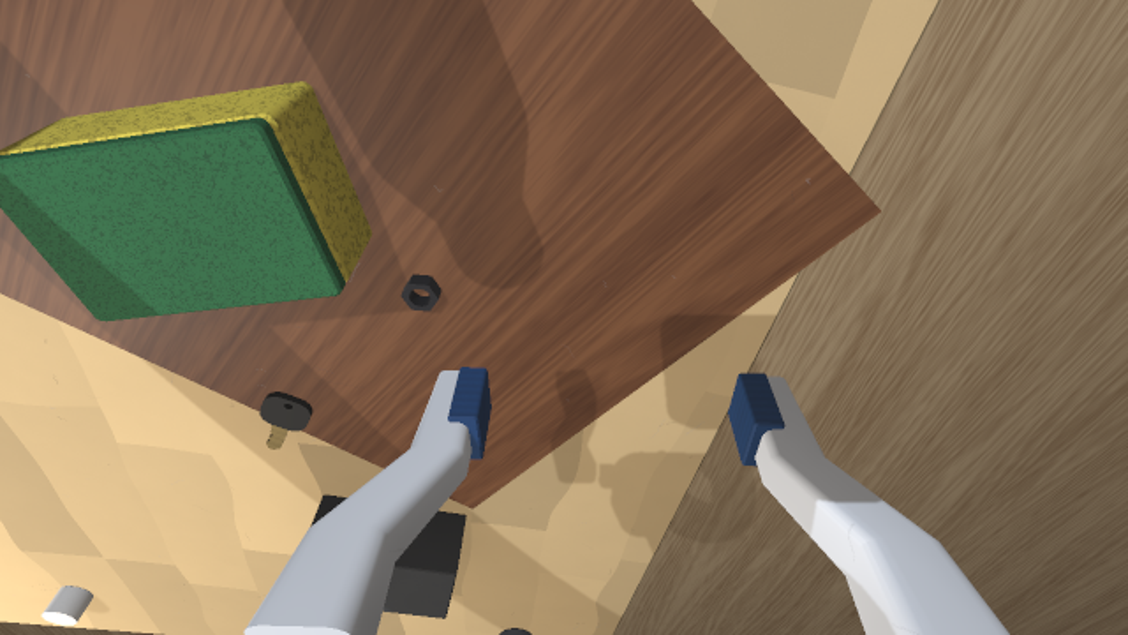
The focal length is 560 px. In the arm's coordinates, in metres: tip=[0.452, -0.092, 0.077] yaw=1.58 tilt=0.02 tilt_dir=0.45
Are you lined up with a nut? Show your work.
Nut: at (416, 298)
Spot straight below the gripper: (599, 225)
Error right in the picture ≈ -0.072 m
Error up in the picture ≈ -0.033 m
Picture right, in the arm's axes = (cos(yaw), sin(yaw)) = (cos(1.58), sin(1.58)) = (-0.009, 1.000)
Picture up, in the arm's axes = (-sin(yaw), cos(yaw)) = (-1.000, -0.009)
Move = error right × picture right + error up × picture up = -0.072 × (-0.009, 1.000) + (-0.033) × (-1.000, -0.009) = (0.034, -0.072) m
Target = tip + move = (0.452, -0.092) + (0.034, -0.072) = (0.486, -0.164) m
Distance to move = √(0.034² + (-0.072)²) = 0.080 m
Lined up (within 0.02 m)? 0.080 ≥ 0.02, so no
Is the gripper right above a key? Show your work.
Key: at (284, 417)
Spot straight below the gripper: (599, 225)
Error right in the picture ≈ -0.147 m
Error up in the picture ≈ -0.106 m
Picture right, in the arm's axes = (cos(yaw), sin(yaw)) = (cos(1.58), sin(1.58)) = (-0.009, 1.000)
Picture up, in the arm's axes = (-sin(yaw), cos(yaw)) = (-1.000, -0.009)
Move = error right × picture right + error up × picture up = -0.147 × (-0.009, 1.000) + (-0.106) × (-1.000, -0.009) = (0.107, -0.146) m
Target = tip + move = (0.452, -0.092) + (0.107, -0.146) = (0.559, -0.238) m
Distance to move = √(0.107² + (-0.146)²) = 0.181 m
Lined up (within 0.02 m)? 0.181 ≥ 0.02, so no
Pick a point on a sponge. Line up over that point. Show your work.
Sponge: at (189, 203)
Spot straight below the gripper: (599, 225)
Error right in the picture ≈ -0.120 m
Error up in the picture ≈ 0.027 m
Picture right, in the arm's axes = (cos(yaw), sin(yaw)) = (cos(1.58), sin(1.58)) = (-0.009, 1.000)
Picture up, in the arm's axes = (-sin(yaw), cos(yaw)) = (-1.000, -0.009)
Move = error right × picture right + error up × picture up = -0.120 × (-0.009, 1.000) + 0.027 × (-1.000, -0.009) = (-0.026, -0.120) m
Target = tip + move = (0.452, -0.092) + (-0.026, -0.120) = (0.426, -0.212) m
Distance to move = √((-0.026)² + (-0.120)²) = 0.123 m
Lined up before the move (within 0.02 m)? 0.123 ≥ 0.02, so no
